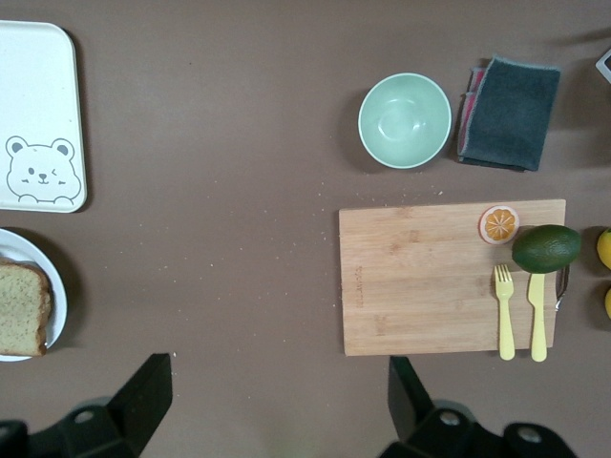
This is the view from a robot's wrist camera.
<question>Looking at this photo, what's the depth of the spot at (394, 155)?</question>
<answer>51.2 cm.</answer>
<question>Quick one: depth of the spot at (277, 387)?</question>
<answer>62.4 cm.</answer>
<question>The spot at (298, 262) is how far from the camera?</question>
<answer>57.6 cm.</answer>
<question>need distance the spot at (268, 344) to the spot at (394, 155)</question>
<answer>36.0 cm.</answer>
